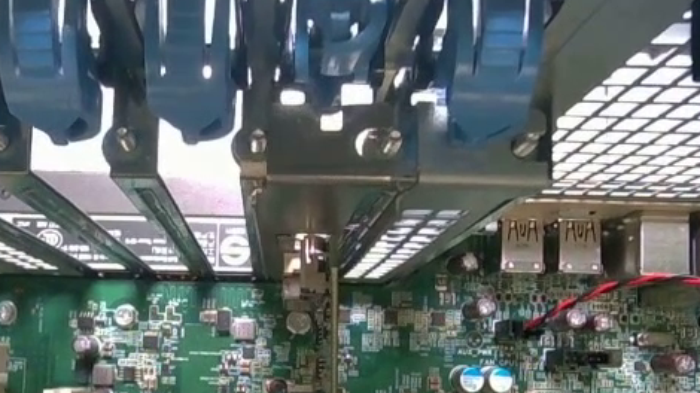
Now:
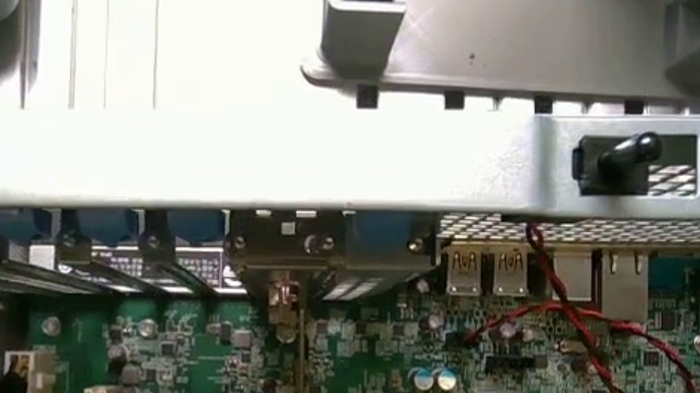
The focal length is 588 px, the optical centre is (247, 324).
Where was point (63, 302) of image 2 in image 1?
[21, 284]
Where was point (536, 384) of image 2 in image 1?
[609, 387]
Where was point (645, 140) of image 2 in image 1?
out of view
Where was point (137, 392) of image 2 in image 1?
out of view
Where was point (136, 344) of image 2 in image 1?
[111, 336]
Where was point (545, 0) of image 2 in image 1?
out of view
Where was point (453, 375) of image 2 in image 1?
[508, 374]
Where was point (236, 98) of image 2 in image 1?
hidden
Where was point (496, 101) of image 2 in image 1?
hidden
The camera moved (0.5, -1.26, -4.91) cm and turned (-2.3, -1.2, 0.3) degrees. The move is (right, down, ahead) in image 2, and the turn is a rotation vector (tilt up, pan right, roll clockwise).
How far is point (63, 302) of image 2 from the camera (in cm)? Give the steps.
Same point in image 1: (21, 284)
Lens distortion: small
Corrected for the turn = (21, 284) rotated by (2.3, 1.2, -0.3) degrees = (34, 262)
Parallax in y = 262 - 302 = -40 px
Pixels from centre = 262 - 324 = -62 px
Depth = (focal length × move down - pixels from centre × move ahead) / parallax = (588 × (-1.26) - (-62) × (-4.91)) / (-40) = (-740.88 - 304.42) / (-40) = -1045.3 / (-40) = 26.1 cm
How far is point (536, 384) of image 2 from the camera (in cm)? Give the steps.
Same point in image 1: (609, 387)
Lens distortion: small
Corrected for the turn = (609, 387) rotated by (2.3, 1.2, -0.3) degrees = (625, 362)
Parallax in x = 625 - 536 = 89 px
Pixels from centre = 625 - 247 = 378 px
Depth = (focal length × move right - pixels from centre × move ahead) / parallax = (588 × 0.5 - 378 × (-4.91)) / 89 = (294 - (-1855.98)) / 89 = 2149.98 / 89 = 24.2 cm
